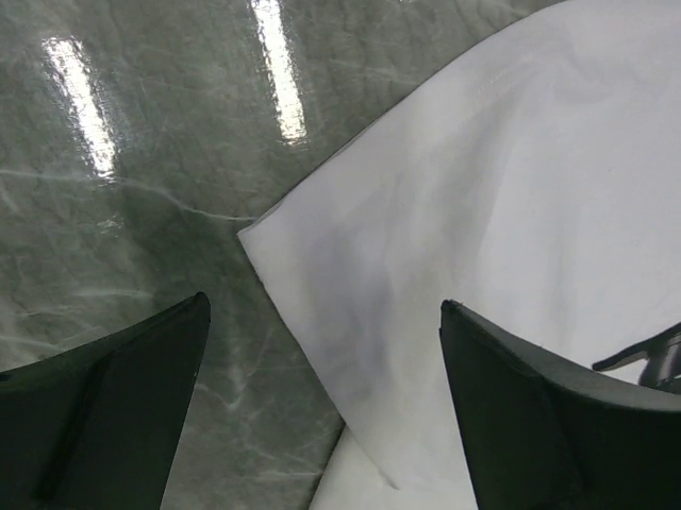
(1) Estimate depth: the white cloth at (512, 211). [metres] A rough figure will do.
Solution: Approximately 0.20 m
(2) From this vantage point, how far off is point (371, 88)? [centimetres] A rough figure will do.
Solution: Approximately 17 cm
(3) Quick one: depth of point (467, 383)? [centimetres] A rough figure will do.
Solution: Approximately 12 cm
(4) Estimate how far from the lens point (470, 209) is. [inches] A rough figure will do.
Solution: Approximately 8 in
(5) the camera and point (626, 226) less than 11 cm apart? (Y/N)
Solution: N
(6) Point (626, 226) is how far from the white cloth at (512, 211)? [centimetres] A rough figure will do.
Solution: Approximately 8 cm
